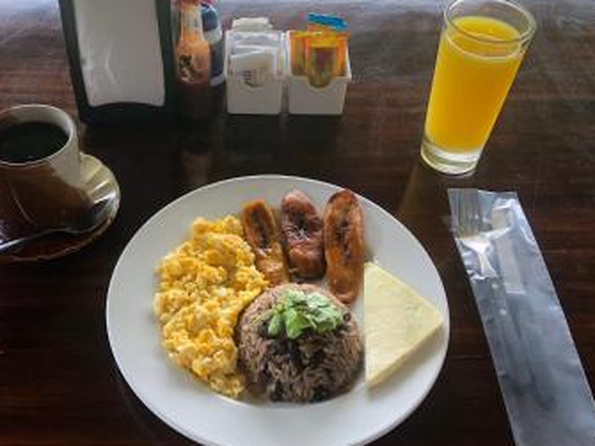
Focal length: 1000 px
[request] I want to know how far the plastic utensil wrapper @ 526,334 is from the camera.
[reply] 31.7 in
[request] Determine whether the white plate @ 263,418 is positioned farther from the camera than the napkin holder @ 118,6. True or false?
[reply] false
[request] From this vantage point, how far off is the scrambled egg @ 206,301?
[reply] 31.9 in
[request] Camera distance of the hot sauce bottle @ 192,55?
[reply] 36.4 in
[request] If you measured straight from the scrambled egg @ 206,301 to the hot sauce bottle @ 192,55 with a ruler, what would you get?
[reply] 9.7 in
